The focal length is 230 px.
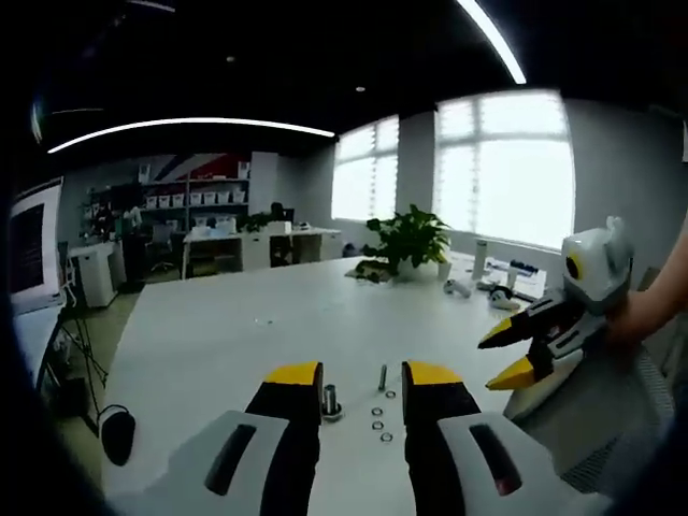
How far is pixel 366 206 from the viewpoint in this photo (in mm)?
3827

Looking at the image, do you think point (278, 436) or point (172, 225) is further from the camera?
point (172, 225)

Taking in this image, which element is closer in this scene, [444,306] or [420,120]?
[444,306]

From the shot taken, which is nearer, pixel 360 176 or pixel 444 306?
pixel 444 306

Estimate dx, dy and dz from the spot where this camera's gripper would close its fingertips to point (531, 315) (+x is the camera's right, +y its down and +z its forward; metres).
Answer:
(0.194, 0.009, 0.072)

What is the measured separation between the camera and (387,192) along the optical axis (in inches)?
135.65

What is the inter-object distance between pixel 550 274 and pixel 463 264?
1265mm

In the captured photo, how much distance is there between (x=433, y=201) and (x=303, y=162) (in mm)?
3955

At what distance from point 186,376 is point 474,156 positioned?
2967 millimetres

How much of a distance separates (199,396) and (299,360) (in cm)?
23.4

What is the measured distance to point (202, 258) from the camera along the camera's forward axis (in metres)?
3.788

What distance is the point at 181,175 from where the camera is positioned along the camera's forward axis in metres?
3.672

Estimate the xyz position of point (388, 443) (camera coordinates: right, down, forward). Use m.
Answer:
(0.042, 0.266, 0.253)

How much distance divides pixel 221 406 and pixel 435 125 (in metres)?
3.211

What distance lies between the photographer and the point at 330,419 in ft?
0.976

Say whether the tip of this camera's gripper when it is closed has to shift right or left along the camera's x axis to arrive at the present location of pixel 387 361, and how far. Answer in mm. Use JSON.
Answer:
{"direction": "right", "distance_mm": 63}

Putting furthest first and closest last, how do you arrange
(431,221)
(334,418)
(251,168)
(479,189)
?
(251,168) > (479,189) > (431,221) > (334,418)

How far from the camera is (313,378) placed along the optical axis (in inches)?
3.42

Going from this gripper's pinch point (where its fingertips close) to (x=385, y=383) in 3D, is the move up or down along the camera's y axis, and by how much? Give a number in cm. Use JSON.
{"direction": "down", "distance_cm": 18.4}

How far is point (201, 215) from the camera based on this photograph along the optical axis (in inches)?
162.30

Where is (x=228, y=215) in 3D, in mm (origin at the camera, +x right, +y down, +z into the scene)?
(-3024, -1067, 4514)

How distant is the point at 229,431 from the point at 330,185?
15.776ft

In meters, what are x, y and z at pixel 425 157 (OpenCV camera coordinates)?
(0.840, -1.351, 2.638)

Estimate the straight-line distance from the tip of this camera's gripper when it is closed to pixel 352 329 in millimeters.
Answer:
501

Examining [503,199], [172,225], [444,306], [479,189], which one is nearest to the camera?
[444,306]

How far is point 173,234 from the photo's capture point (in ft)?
11.935

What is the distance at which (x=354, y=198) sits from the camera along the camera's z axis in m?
4.036
